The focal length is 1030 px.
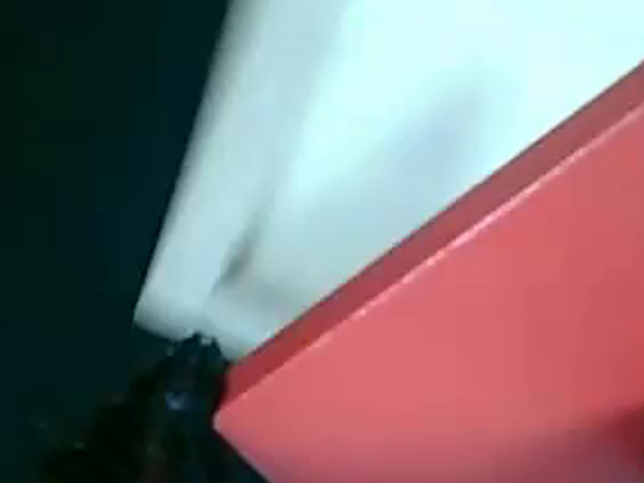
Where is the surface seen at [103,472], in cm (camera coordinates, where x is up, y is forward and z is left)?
(-2.3, 10.5, 2.2)

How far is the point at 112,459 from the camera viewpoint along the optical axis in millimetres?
107

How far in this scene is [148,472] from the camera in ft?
0.347

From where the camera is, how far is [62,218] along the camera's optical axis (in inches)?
6.73

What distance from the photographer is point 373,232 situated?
16.5 cm

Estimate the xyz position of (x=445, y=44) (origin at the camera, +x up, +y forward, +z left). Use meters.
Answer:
(0.028, 0.147, -0.018)

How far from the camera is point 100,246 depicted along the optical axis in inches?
6.80

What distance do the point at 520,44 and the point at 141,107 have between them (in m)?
0.058

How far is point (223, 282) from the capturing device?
0.173m

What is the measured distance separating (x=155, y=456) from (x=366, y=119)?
0.067m

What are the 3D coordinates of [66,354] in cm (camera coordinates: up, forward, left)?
(-2.0, 18.6, 4.6)

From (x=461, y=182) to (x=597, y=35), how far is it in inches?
1.18

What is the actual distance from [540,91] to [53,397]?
0.105 metres

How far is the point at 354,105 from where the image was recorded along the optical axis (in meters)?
0.154

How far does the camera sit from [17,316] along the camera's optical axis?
0.600 feet

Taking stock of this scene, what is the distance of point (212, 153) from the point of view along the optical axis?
0.527ft
